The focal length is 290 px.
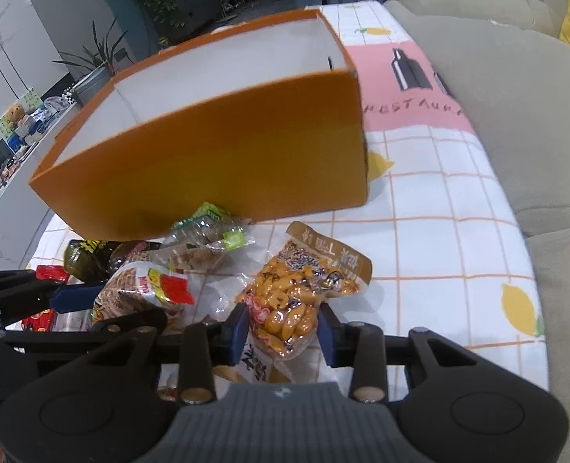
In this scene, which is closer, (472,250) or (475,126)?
(472,250)

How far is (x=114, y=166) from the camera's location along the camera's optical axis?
186 mm

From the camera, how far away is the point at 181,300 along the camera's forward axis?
156 millimetres

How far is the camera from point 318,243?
0.515ft

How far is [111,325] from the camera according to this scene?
0.412 feet

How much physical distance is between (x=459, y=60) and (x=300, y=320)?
1.597 feet

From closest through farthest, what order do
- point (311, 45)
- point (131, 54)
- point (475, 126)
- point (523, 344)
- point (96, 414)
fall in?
point (96, 414) < point (523, 344) < point (475, 126) < point (311, 45) < point (131, 54)

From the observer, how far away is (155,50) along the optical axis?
91.85 inches

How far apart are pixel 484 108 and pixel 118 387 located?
41.3 cm

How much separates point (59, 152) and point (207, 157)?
195 mm

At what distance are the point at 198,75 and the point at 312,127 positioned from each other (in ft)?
0.805

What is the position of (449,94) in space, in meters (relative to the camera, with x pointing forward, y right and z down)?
(0.302, 0.207, -0.176)

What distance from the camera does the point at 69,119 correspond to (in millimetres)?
1314

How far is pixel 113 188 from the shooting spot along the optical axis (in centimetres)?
20.4

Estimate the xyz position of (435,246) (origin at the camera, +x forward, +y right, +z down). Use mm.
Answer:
(190, 106, 10)

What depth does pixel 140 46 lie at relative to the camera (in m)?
2.139

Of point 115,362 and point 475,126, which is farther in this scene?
point 475,126
